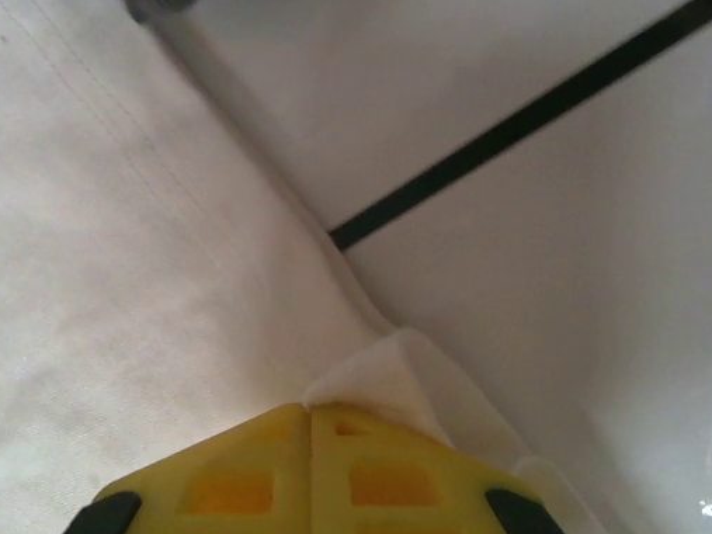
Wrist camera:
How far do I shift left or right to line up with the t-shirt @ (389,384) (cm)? 1.3 to the right
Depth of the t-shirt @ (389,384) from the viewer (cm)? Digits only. 9.0
